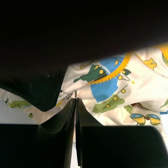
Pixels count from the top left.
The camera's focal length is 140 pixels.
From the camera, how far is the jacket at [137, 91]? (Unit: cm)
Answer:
Roughly 19.0 centimetres.
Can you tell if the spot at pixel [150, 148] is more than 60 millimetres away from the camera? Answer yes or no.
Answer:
no
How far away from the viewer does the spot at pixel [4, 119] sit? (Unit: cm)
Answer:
The depth is 22.7 centimetres.
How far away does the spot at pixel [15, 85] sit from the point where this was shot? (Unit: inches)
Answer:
The spot at pixel [15, 85] sits about 3.6 inches away.
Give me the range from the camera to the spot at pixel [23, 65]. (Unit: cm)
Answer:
Approximately 8.6 centimetres.
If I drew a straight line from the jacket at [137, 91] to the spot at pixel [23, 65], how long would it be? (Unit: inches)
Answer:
My estimate is 6.1 inches.
